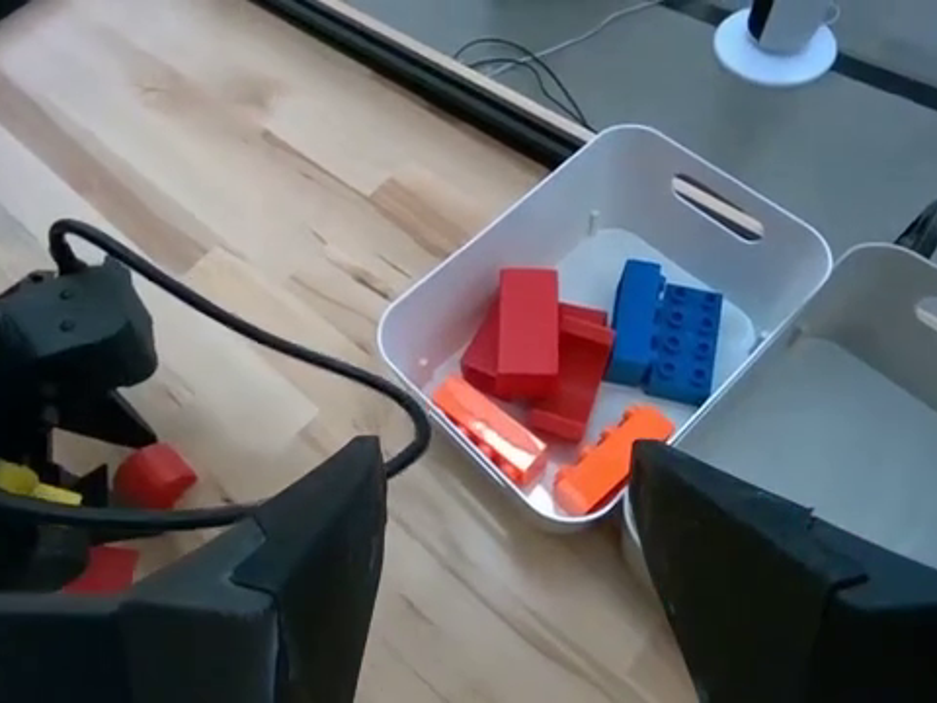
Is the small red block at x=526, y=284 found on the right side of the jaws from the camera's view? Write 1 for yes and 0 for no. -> 1
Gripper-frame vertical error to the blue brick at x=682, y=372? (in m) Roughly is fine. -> 0.07m down
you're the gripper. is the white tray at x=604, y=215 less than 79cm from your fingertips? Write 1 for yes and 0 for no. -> 1
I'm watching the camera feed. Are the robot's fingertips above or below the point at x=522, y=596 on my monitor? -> above
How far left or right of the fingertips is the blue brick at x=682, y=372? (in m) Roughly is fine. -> 0.11m to the right
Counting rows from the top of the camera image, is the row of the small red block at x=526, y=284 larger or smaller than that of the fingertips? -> smaller
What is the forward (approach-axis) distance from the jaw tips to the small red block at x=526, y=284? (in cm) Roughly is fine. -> ~22cm
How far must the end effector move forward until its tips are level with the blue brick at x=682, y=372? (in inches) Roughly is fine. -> ~9in
